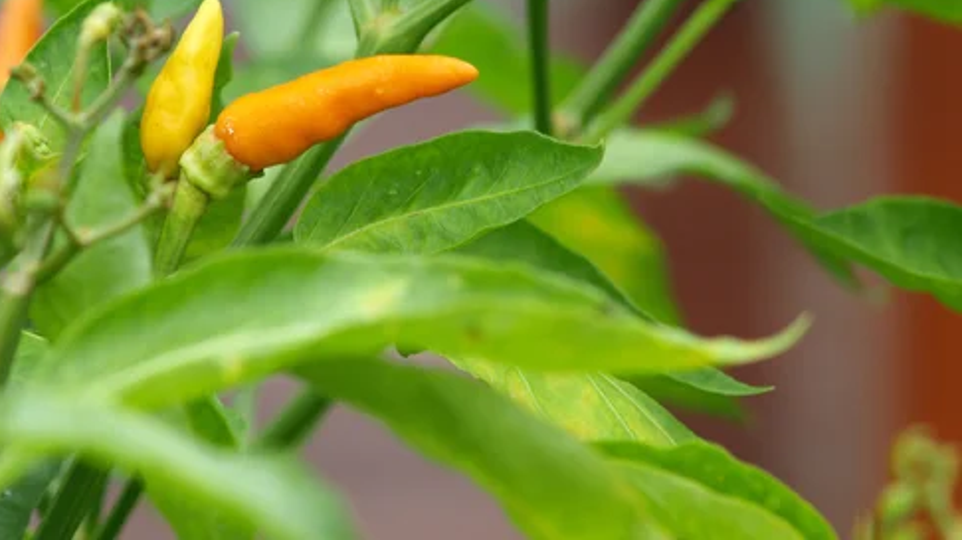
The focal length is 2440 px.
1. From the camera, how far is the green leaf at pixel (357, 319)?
0.295 m
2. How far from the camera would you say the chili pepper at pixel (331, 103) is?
0.364 m
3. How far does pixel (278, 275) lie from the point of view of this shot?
0.308 m
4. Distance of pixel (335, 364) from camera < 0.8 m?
yes
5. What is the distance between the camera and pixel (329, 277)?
0.307 m
